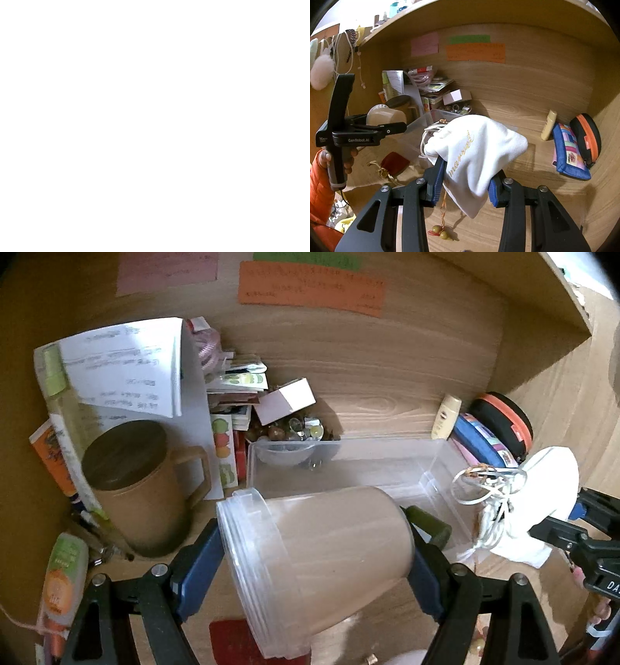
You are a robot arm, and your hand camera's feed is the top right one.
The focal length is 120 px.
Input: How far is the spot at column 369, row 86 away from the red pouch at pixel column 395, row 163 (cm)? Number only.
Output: 33.7
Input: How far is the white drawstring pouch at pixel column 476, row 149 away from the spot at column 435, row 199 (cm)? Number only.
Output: 4.9
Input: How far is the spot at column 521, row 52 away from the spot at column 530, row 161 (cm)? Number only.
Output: 30.4
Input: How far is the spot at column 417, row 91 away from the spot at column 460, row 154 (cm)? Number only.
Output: 30.7
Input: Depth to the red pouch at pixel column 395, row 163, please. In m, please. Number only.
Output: 0.264
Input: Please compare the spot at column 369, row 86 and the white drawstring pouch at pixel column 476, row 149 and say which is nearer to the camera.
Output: white drawstring pouch at pixel column 476, row 149
